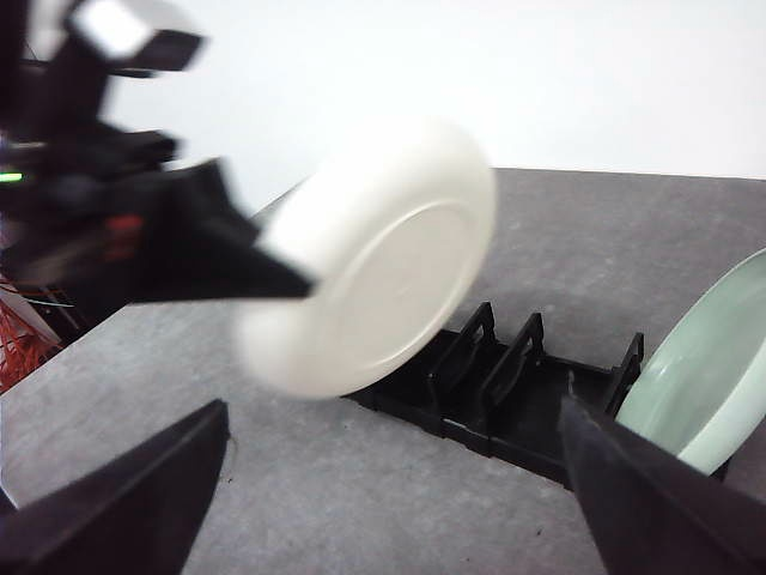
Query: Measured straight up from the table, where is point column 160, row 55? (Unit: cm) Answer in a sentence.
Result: Point column 160, row 55 is 37.3 centimeters above the table.
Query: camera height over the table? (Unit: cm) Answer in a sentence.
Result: The lens's height over the table is 39.7 centimeters.
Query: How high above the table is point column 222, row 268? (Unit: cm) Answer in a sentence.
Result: Measured up from the table, point column 222, row 268 is at 28.3 centimeters.
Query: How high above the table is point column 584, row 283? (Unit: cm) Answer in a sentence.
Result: Measured up from the table, point column 584, row 283 is at 0.0 centimeters.
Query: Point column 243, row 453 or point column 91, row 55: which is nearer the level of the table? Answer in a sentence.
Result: Of point column 243, row 453 and point column 91, row 55, point column 243, row 453 is lower.
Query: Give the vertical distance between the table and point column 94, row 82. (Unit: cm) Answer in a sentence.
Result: Measured up from the table, point column 94, row 82 is at 37.3 centimeters.
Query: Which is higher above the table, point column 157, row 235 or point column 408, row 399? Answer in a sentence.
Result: Of point column 157, row 235 and point column 408, row 399, point column 157, row 235 is higher.
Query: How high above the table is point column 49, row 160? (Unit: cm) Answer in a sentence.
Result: Relative to the table, the height of point column 49, row 160 is 35.3 centimeters.
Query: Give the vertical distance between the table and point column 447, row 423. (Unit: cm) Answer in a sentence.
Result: Point column 447, row 423 is 1.8 centimeters above the table.
